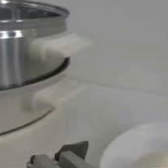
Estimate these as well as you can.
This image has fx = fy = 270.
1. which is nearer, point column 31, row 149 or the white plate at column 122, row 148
The closer one is point column 31, row 149.
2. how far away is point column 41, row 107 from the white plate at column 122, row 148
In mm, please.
That's roughly 179 millimetres.
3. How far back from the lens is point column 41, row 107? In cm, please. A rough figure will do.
Its depth is about 36 centimetres.
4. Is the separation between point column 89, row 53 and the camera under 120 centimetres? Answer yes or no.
Yes
